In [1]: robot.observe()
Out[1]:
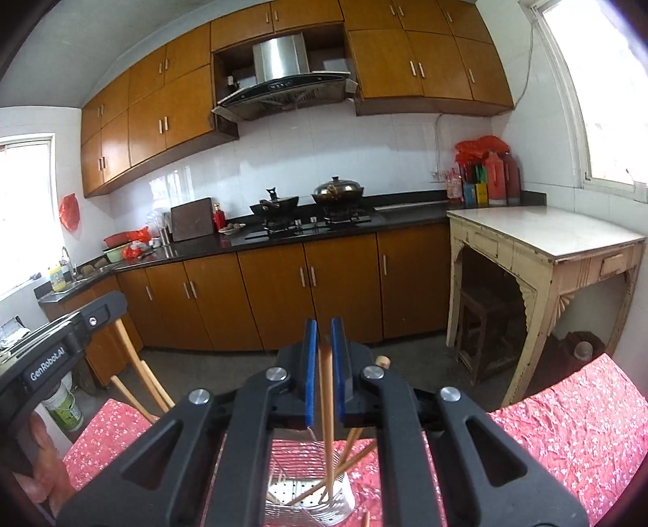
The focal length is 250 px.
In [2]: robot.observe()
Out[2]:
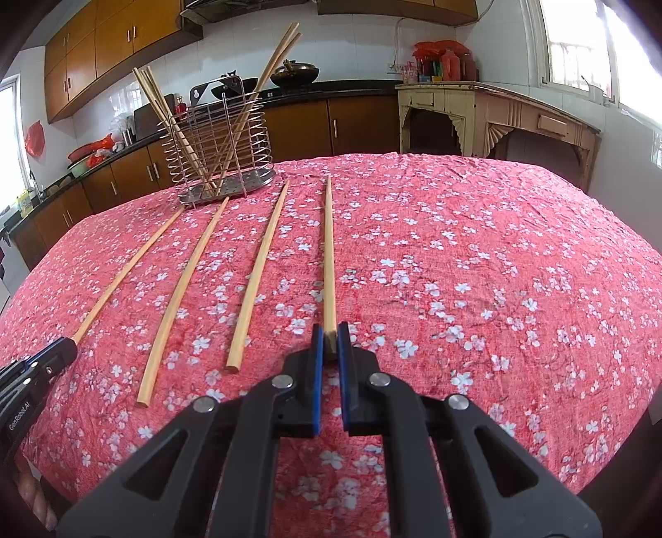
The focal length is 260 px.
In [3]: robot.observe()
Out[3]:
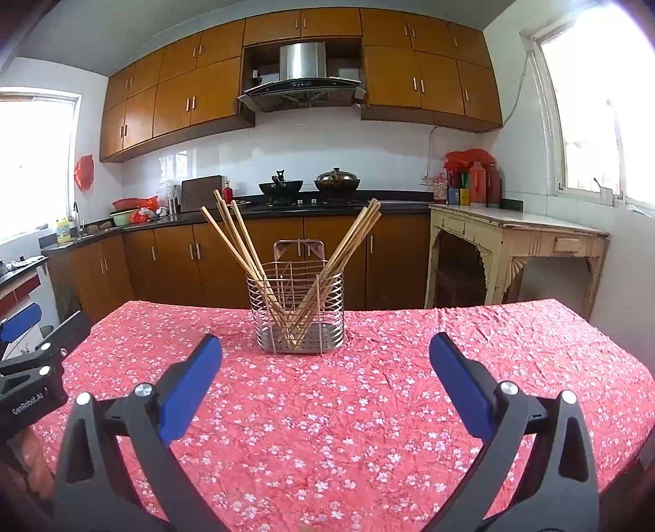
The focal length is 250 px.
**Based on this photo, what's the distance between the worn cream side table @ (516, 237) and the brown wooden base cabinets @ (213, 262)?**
roughly 164 centimeters

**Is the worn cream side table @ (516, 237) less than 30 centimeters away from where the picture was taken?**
no

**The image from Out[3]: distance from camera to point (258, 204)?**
roughly 185 centimeters

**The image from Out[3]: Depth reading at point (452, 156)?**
roughly 174 centimeters

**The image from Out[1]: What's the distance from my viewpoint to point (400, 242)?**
roughly 122 centimeters

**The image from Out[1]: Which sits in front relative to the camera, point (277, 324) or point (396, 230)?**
point (396, 230)

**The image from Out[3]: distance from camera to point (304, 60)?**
roughly 135 centimeters

